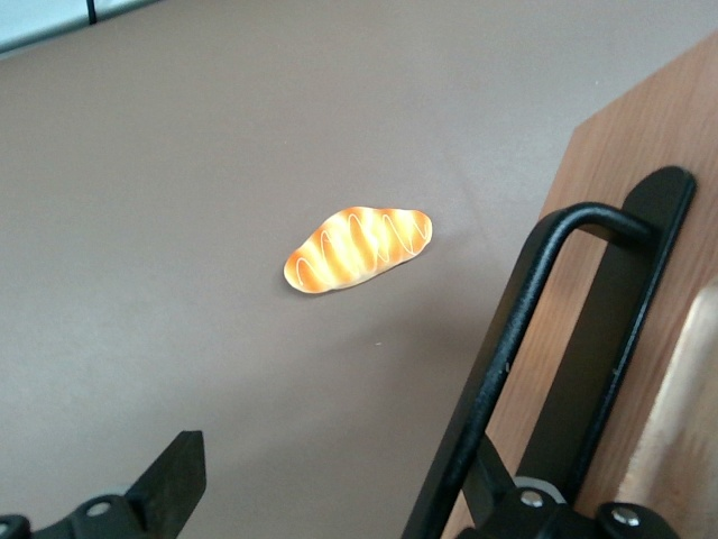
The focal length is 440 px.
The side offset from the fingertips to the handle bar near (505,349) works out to 5.3cm to the right.
